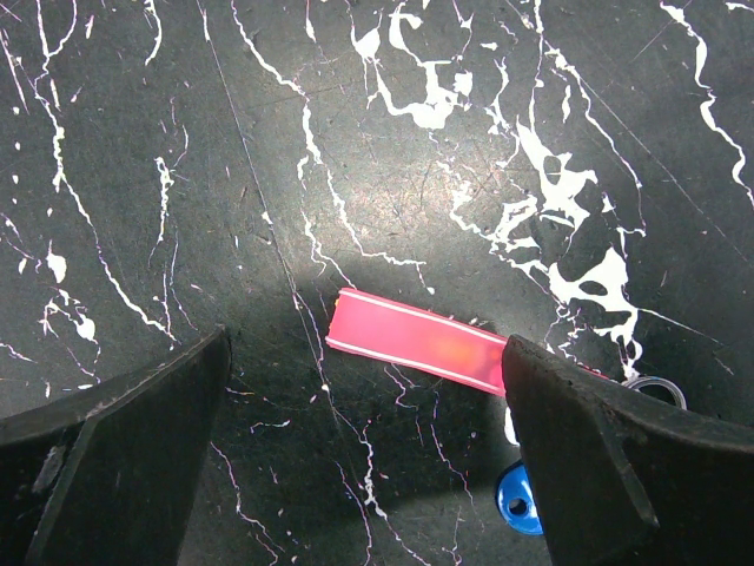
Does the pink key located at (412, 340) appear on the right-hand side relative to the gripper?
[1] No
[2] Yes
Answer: [2]
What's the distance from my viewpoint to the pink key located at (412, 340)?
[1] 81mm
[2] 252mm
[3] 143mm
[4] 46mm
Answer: [3]
